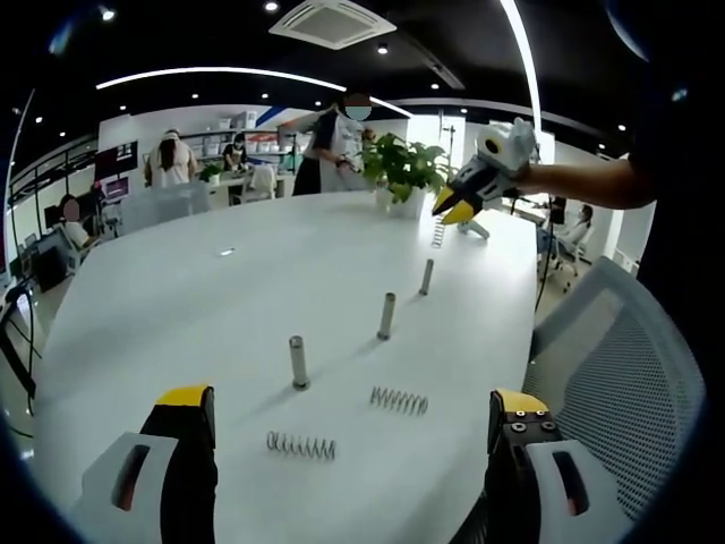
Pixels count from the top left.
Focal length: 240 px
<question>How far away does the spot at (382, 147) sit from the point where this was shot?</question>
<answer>0.795m.</answer>
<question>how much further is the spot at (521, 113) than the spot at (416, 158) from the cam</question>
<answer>2.178m.</answer>
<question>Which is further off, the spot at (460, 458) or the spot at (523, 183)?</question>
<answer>The spot at (523, 183).</answer>
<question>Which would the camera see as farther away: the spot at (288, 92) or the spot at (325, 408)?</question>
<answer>The spot at (288, 92).</answer>
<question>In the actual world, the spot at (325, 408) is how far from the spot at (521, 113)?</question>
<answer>5.345m.</answer>
